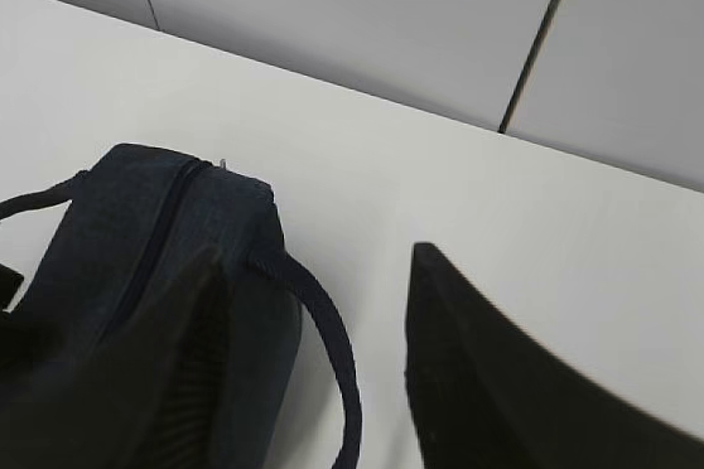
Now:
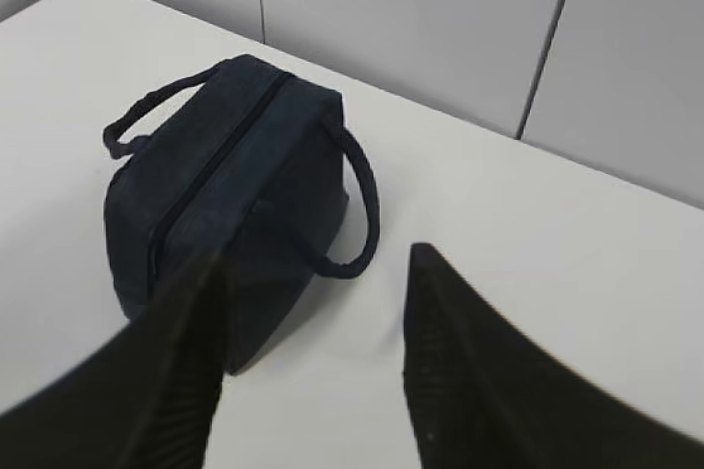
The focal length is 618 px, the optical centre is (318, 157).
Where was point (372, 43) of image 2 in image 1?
[302, 26]
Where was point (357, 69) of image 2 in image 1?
[287, 54]
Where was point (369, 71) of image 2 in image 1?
[302, 56]
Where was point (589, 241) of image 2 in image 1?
[615, 279]
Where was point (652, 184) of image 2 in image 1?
[677, 176]
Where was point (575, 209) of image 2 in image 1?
[592, 234]
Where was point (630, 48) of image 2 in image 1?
[663, 36]
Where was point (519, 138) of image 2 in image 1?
[503, 130]
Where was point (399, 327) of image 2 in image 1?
[399, 456]
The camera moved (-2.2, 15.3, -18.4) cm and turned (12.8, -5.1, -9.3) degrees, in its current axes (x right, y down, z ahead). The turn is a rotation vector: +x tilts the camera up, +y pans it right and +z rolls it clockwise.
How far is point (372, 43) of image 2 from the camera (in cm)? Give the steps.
In image 1: (302, 26)
Lens distortion: small
Corrected for the turn = (302, 26) rotated by (-12.8, 5.1, 9.3) degrees = (367, 169)
Parallax in y = 169 - 43 = 126 px
Pixels from centre = 169 - 157 = 12 px
Depth = (focal length × move down - pixels from centre × move ahead) / parallax = (618 × 15.3 - 12 × (-18.4)) / 126 = (9455.4 - (-220.8)) / 126 = 9676.2 / 126 = 76.8 cm
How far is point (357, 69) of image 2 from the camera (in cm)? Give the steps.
In image 1: (287, 54)
Lens distortion: small
Corrected for the turn = (287, 54) rotated by (-12.8, 5.1, 9.3) degrees = (348, 193)
Parallax in y = 193 - 69 = 124 px
Pixels from centre = 193 - 157 = 36 px
Depth = (focal length × move down - pixels from centre × move ahead) / parallax = (618 × 15.3 - 36 × (-18.4)) / 124 = (9455.4 - (-662.4)) / 124 = 10117.8 / 124 = 81.6 cm
